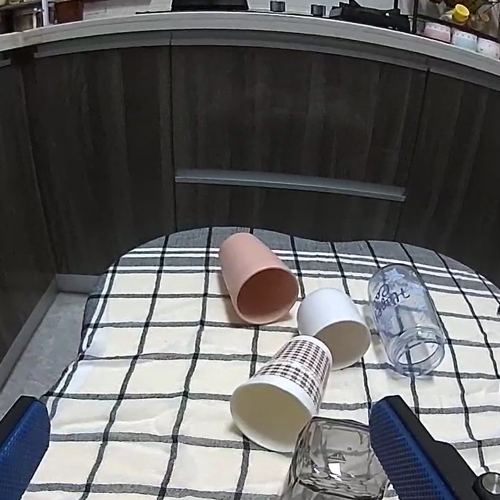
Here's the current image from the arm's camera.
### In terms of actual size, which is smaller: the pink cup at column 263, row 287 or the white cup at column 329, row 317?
white cup

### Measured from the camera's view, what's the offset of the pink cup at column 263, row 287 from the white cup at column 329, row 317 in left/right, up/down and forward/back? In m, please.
0.050 to the left, 0.027 up and 0.093 forward

